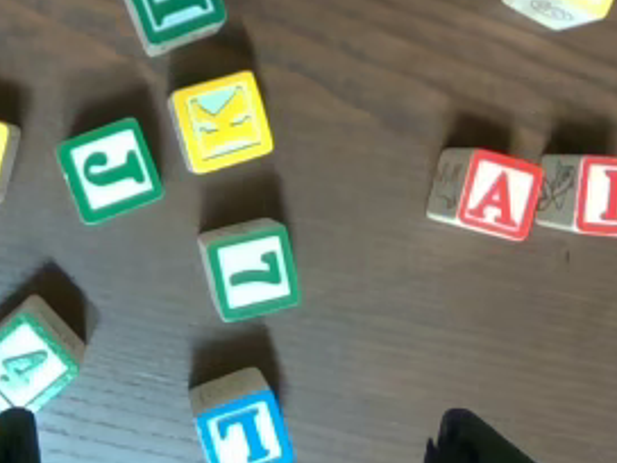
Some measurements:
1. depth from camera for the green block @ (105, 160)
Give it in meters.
Approximately 0.254 m.
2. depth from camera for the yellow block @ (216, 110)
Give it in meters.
Approximately 0.258 m.
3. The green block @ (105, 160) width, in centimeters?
Approximately 3.0 cm.
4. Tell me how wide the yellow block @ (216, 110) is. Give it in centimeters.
Approximately 3.1 cm.
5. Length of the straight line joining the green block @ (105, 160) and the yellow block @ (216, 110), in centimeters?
Approximately 4.2 cm.
